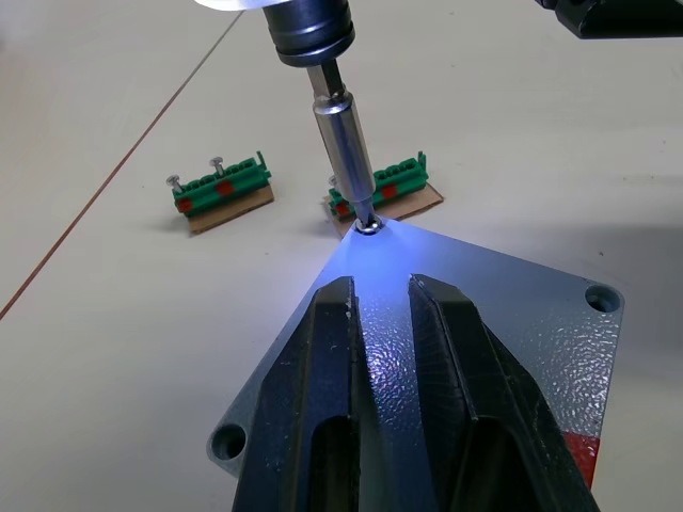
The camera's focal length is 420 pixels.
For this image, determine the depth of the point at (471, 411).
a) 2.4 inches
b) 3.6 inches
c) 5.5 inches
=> a)
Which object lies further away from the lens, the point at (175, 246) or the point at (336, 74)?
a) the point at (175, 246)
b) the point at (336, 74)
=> a)
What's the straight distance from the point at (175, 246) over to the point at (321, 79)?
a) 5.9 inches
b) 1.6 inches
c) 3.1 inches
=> a)
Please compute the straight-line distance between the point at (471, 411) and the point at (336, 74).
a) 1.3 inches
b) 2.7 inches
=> b)
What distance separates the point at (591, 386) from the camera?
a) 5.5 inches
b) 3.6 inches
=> b)
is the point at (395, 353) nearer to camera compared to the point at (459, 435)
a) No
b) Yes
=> a)
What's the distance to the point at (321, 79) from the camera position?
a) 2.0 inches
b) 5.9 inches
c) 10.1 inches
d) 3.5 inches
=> d)
